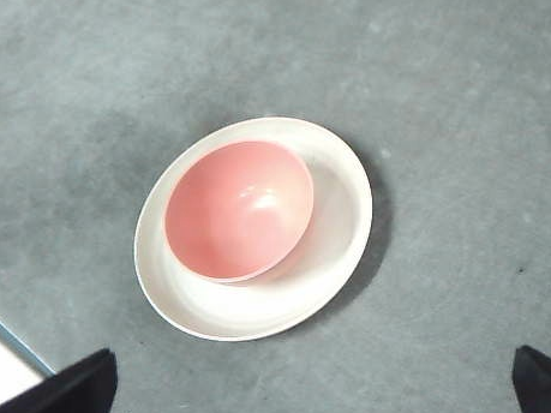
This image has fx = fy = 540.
Which direction and how far sideways to align the fingertips with the bowl at pixel (239, 209)?
6.4 centimeters to the left
Am I, at my fingertips, closer than 20 centimeters to the plate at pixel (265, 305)? Answer yes or no.
No
Looking down the gripper's axis, how far ahead of the tips is the bowl at pixel (239, 209)?
About 33.2 centimeters
